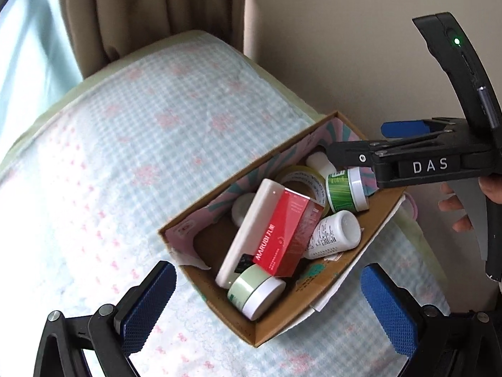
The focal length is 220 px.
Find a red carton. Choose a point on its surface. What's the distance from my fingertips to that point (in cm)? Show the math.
Where the fingertips would meet: pixel (269, 259), depth ≈ 13.1 cm
Red carton: pixel (296, 215), depth ≈ 25.9 cm
Forward = object depth − fingertip depth = 25.9 − 13.1 = 12.8 cm
Right of the fingertips ≈ 3.2 cm
Down from the fingertips ≈ -1.9 cm
Total distance = √(forward² + right² + down²) = √(12.8² + 3.2² + (-1.9)²) = 13.3 cm
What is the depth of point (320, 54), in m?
0.496
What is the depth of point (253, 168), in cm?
27.5
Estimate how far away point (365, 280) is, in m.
0.103
